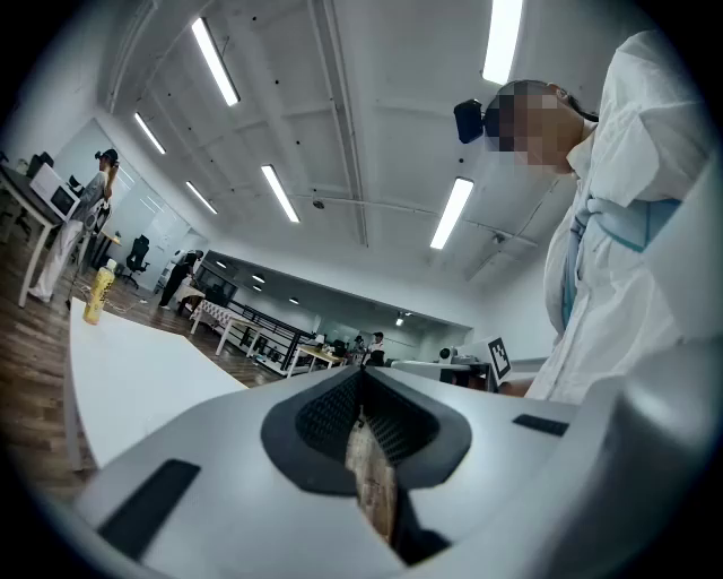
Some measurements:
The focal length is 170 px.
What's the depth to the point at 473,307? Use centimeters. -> approx. 349 cm
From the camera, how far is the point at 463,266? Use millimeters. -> approx. 3472 mm
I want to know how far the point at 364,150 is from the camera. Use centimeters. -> approx. 209 cm
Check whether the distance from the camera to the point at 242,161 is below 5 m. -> yes
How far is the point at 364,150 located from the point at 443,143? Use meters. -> approx. 1.09 m
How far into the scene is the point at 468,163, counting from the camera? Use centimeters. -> approx. 178 cm
